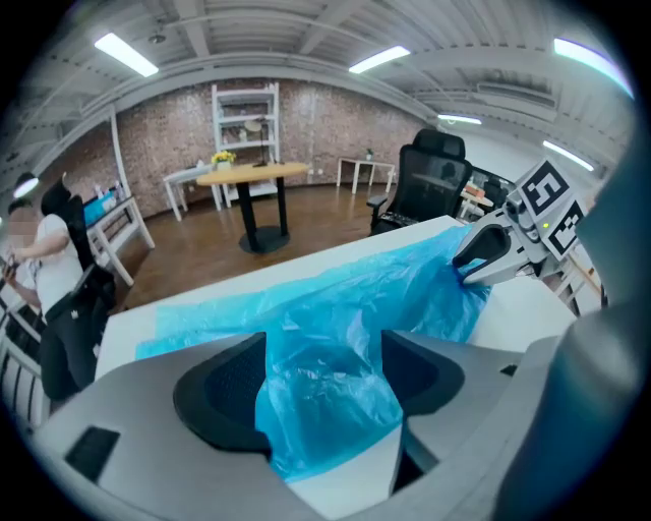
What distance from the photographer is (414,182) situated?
3.031 ft

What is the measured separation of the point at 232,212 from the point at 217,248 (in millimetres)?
1039

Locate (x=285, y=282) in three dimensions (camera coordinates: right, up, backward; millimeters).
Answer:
(-45, -32, -183)

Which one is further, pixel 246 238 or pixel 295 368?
pixel 246 238

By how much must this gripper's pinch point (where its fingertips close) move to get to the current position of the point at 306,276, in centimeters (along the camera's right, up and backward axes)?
(-2.7, 2.8, -8.3)

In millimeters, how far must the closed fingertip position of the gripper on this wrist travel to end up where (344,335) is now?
29

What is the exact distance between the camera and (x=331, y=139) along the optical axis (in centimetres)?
306.5

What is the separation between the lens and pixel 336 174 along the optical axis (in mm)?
3653

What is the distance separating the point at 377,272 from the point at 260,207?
2.668m

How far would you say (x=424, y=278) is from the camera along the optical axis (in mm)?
181

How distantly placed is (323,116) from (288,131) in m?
0.889

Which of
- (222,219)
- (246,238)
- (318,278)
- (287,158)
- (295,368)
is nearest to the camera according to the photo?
(295,368)

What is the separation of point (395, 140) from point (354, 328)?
5.448 m

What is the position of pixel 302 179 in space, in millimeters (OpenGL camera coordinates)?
(-452, 1812, -3385)

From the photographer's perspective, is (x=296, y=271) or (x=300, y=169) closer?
(x=296, y=271)

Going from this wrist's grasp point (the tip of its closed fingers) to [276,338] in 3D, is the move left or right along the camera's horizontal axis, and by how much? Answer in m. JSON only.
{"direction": "left", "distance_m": 0.048}

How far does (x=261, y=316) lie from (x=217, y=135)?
9.387 ft

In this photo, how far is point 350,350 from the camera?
0.394 feet

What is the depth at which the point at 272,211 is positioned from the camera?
2.327 m

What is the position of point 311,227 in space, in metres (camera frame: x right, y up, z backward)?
(-0.128, 0.369, -1.929)

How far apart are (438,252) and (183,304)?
38.2 centimetres

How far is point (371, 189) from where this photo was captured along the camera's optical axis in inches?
144.17

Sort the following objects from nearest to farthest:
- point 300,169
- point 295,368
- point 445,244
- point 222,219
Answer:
1. point 295,368
2. point 445,244
3. point 300,169
4. point 222,219

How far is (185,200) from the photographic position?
8.052 feet

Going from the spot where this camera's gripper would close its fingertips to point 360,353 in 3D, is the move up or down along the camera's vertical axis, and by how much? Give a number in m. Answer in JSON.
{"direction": "down", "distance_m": 0.031}

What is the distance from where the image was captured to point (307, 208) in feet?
8.045
